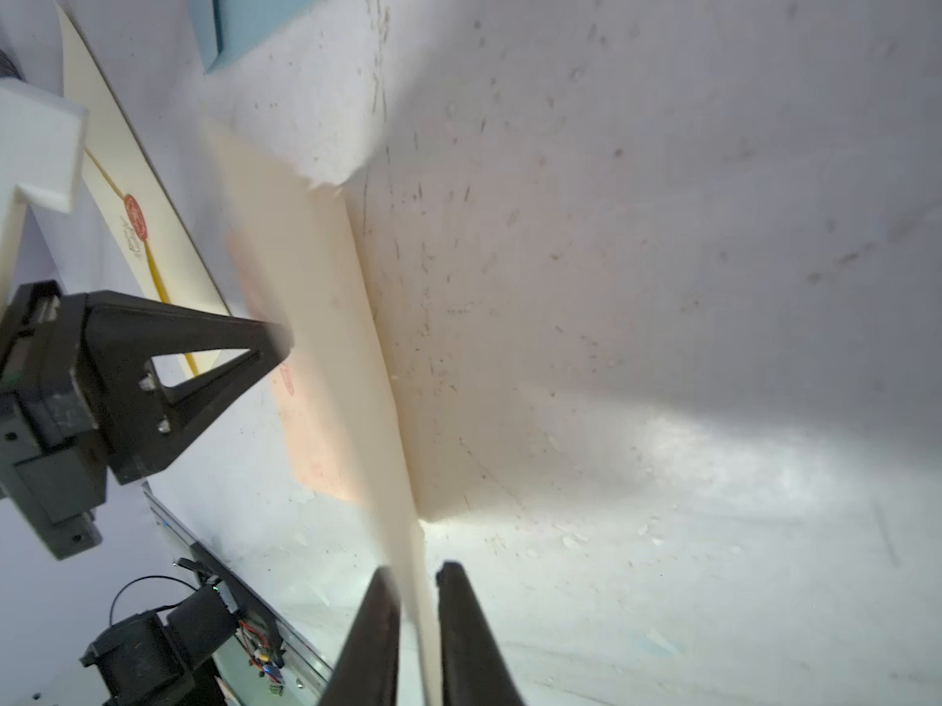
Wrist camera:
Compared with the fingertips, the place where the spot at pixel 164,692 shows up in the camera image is lower.
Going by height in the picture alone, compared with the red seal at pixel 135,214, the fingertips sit lower.
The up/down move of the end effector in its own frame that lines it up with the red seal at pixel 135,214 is 4.2 cm up.
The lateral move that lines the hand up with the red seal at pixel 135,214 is 19.8 cm to the left.
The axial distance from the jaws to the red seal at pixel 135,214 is 23.3 cm.
